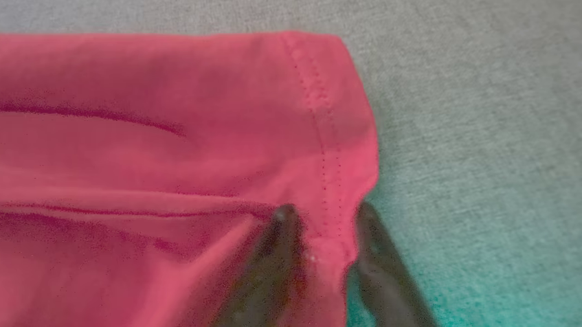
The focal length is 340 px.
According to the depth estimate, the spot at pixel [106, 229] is 4.0 inches from the camera.
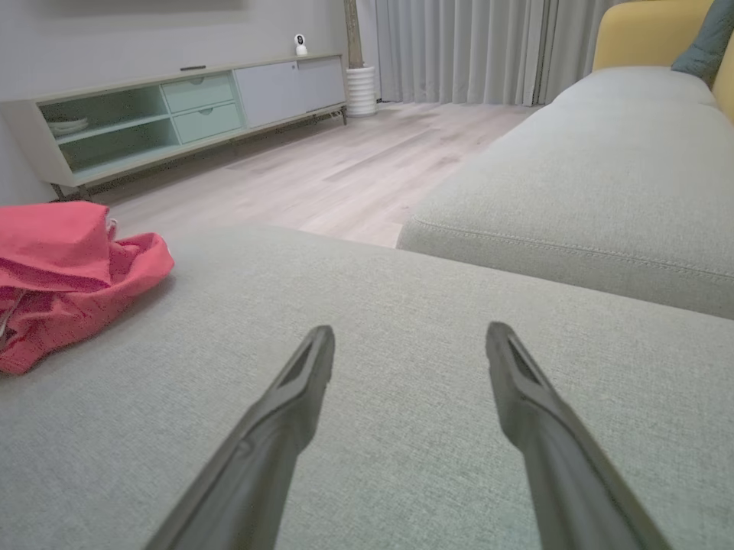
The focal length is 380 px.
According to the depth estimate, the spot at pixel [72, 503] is 8.2 inches from the camera.
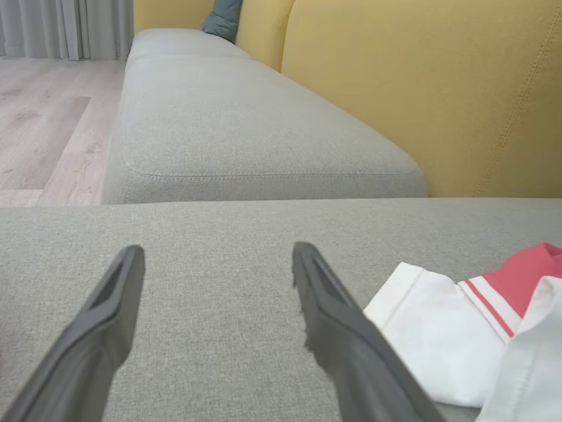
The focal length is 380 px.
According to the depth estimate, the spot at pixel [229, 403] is 7.8 inches from the camera.
